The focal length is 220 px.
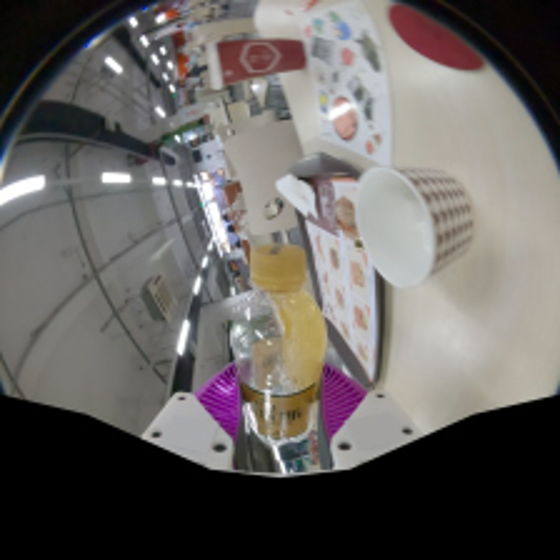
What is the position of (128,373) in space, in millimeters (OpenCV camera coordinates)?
(-2672, 1663, 2831)

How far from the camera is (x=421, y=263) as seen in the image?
109mm

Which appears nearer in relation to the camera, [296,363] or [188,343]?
[296,363]

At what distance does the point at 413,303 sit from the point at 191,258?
7.676 meters

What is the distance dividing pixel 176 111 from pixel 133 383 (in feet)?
23.088

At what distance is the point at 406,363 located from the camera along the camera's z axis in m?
0.242

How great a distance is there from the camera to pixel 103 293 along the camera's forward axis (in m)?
2.781

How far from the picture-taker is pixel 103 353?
94.39 inches

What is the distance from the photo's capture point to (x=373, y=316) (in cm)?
29.7

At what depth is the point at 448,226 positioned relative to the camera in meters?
0.088

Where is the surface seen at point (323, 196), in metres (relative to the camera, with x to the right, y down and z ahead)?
(0.068, -0.132, 0.329)

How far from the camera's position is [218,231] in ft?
25.223

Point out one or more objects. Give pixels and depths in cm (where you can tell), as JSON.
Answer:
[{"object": "white cap", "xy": [401, 228], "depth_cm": 12.5}, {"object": "dark red round dish", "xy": [453, 33]}, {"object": "red-and-white box", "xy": [258, 58]}, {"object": "brown paper cup", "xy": [423, 216]}]

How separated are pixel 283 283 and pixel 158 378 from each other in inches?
189.76

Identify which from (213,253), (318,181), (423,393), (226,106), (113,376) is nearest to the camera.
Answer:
(423,393)

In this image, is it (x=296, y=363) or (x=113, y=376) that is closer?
(x=296, y=363)

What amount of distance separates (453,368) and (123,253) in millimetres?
5017

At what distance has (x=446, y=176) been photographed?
99 mm
